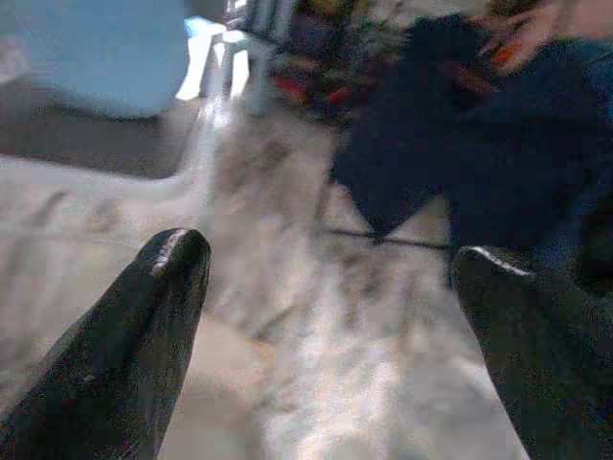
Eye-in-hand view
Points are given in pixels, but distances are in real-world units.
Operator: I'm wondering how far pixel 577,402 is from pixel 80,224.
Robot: They're about 1.118 metres apart.
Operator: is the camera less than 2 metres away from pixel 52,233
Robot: yes
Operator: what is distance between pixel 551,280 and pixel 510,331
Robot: Roughly 0.013 metres.
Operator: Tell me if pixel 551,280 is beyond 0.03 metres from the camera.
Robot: yes
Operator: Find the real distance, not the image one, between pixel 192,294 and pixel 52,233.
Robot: Estimated: 1.045 metres.
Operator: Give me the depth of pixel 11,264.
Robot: It's roughly 0.858 metres from the lens.
